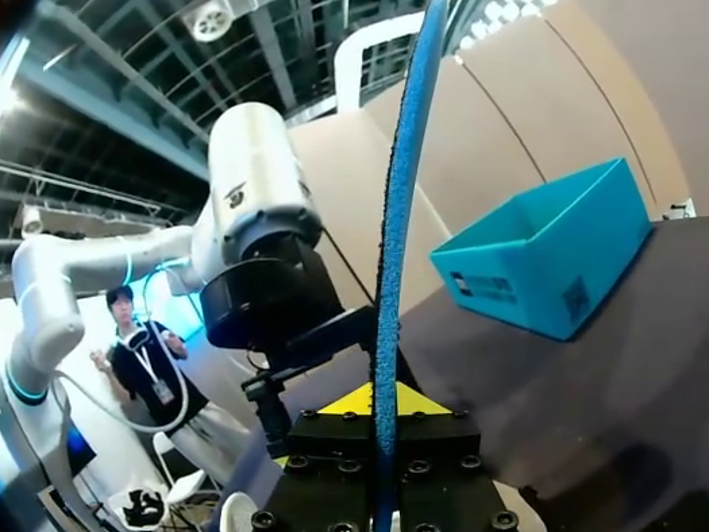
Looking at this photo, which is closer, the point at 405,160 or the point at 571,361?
the point at 405,160

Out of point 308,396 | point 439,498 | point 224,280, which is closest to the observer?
point 439,498

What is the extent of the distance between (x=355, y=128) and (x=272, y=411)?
6.130 feet

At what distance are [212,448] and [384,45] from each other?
21.323ft

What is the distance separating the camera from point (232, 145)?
242mm

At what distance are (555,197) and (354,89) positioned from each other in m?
5.519

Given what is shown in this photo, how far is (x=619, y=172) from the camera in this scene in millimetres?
274

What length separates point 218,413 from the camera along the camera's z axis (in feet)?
4.383

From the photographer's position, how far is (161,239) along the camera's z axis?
20.36 inches

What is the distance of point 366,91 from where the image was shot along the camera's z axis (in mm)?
5642

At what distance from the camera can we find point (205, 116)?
14.120 feet

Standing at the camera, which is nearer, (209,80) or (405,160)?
(405,160)

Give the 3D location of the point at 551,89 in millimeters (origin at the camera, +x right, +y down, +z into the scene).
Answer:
(1237, -1194, 1258)

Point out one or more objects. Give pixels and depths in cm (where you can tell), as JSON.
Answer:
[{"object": "insole", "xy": [401, 218], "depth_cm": 7.7}, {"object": "table", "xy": [692, 354]}, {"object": "teal shoebox", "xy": [543, 265], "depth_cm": 26.4}]

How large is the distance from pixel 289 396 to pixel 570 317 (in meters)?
0.746

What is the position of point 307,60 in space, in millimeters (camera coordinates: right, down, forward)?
(-1001, -3862, 4277)

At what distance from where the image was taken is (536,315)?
0.312 meters

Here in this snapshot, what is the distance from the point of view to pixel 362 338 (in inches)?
7.41
